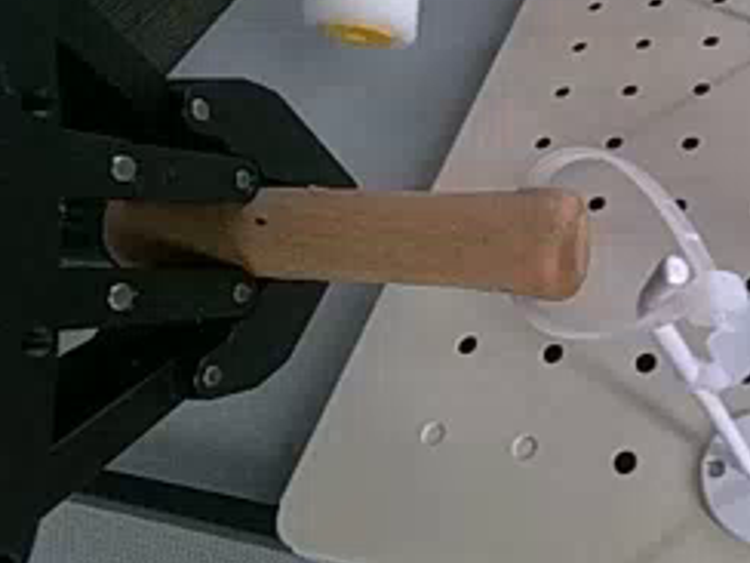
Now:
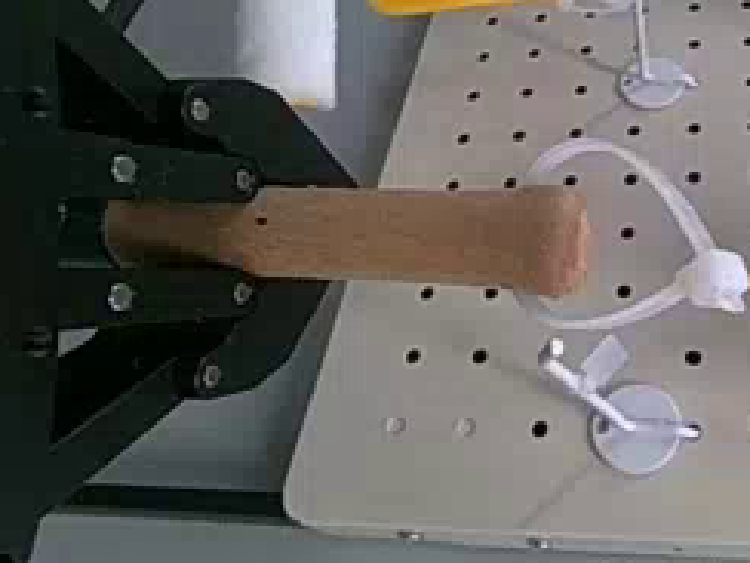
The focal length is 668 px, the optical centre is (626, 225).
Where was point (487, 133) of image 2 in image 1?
[590, 88]
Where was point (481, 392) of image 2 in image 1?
[550, 401]
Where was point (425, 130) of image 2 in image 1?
[519, 81]
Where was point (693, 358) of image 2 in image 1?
out of view
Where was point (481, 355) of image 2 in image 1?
[554, 352]
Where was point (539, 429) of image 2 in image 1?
[624, 462]
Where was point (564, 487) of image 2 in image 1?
[653, 553]
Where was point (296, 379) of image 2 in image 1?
[334, 366]
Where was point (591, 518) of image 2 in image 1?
out of view
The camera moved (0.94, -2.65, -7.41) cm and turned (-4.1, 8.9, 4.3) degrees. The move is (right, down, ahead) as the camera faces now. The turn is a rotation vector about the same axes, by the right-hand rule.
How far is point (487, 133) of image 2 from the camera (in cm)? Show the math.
Same point in image 1: (590, 88)
Lens distortion: small
With the camera's turn undone = (590, 88) rotated by (4.1, -8.9, -4.3) degrees = (470, 41)
Shift in y = 41 - 133 = -92 px
Pixels from centre = 41 - 225 = -184 px
Depth = (focal length · move down - pixels from centre · move ahead) / shift = (668 · (-2.65) - (-184) · (-7.41)) / (-92) = (-1770.2 - 1363.44) / (-92) = -3133.64 / (-92) = 34.1 cm
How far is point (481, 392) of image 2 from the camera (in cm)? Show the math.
Same point in image 1: (550, 401)
Lens distortion: small
With the camera's turn undone = (550, 401) rotated by (4.1, -8.9, -4.3) degrees = (456, 364)
Shift in y = 364 - 392 = -28 px
Pixels from centre = 364 - 225 = 139 px
Depth = (focal length · move down - pixels from centre · move ahead) / shift = (668 · (-2.65) - 139 · (-7.41)) / (-28) = (-1770.2 - (-1029.99)) / (-28) = -740.21 / (-28) = 26.4 cm
